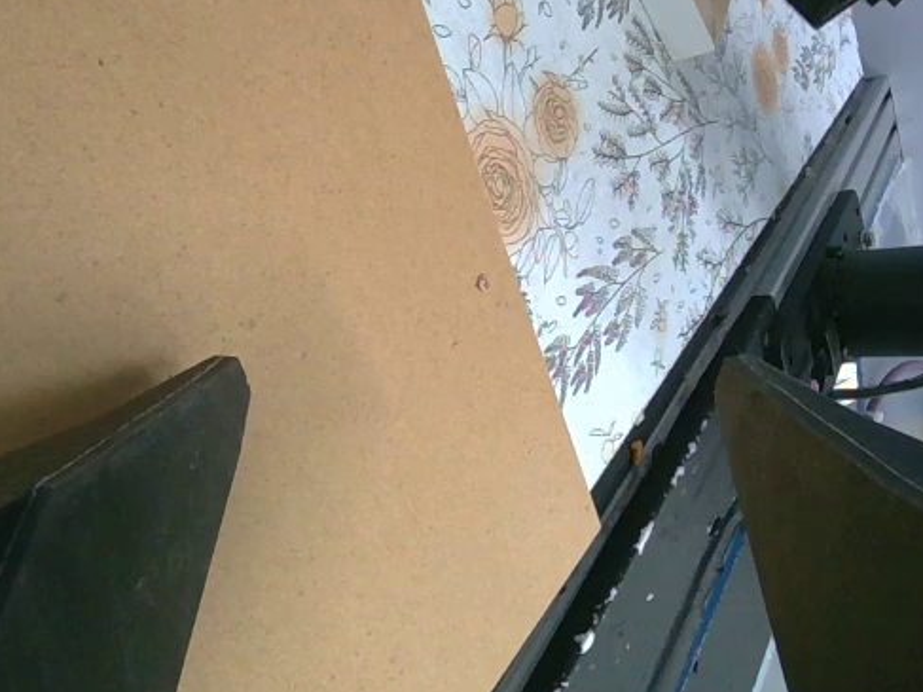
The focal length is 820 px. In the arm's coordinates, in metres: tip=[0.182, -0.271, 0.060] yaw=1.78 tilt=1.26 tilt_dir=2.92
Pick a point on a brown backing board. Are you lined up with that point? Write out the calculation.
Brown backing board: pixel (82, 154)
Spot straight below the gripper: (302, 371)
Gap right in the picture ≈ -0.053 m
Gap up in the picture ≈ 0.037 m
Picture right, in the arm's axes = (cos(yaw), sin(yaw)) = (cos(1.78), sin(1.78)) = (-0.208, 0.978)
Picture up, in the arm's axes = (-sin(yaw), cos(yaw)) = (-0.978, -0.208)
Move = gap right · picture right + gap up · picture up = -0.053 · (-0.208, 0.978) + 0.037 · (-0.978, -0.208) = (-0.025, -0.060) m
New position = tip + move = (0.182, -0.271) + (-0.025, -0.060) = (0.157, -0.331) m
Length of the move = √((-0.025)² + (-0.060)²) = 0.065 m
Lined up (within 0.02 m)? 0.065 ≥ 0.02, so no
